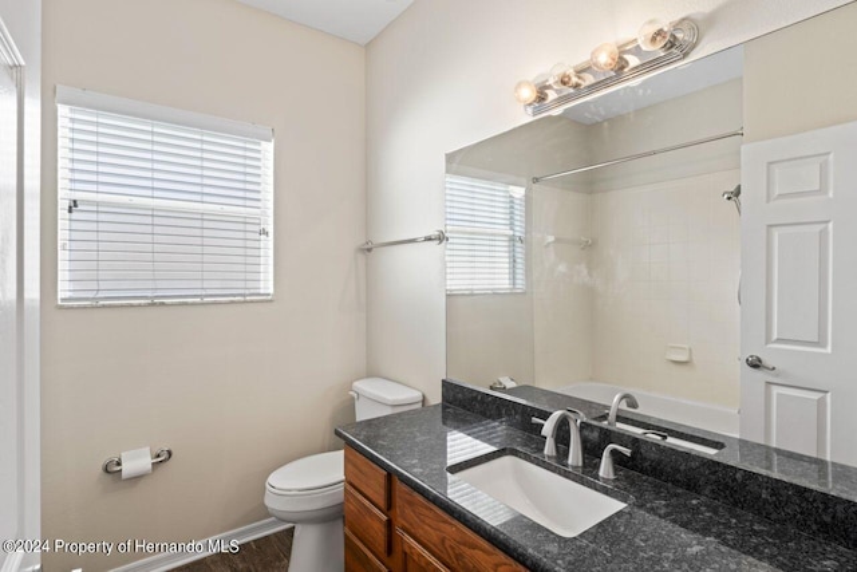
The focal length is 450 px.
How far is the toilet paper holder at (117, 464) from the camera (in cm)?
191.6
